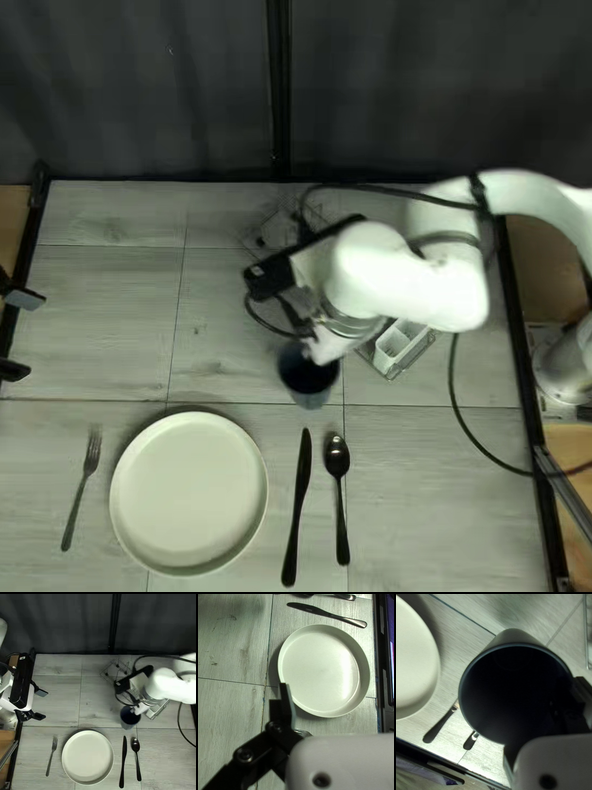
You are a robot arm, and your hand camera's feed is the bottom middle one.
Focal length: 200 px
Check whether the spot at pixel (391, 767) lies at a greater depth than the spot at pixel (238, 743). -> no
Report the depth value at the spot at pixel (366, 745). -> 0.081 m
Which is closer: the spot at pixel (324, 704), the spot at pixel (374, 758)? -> the spot at pixel (374, 758)
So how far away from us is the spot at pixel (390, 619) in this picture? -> 0.637 m
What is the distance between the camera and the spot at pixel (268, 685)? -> 0.494 m
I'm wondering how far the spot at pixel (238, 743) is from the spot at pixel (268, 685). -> 0.160 m
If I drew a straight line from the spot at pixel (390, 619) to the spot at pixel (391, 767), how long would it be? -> 0.662 m
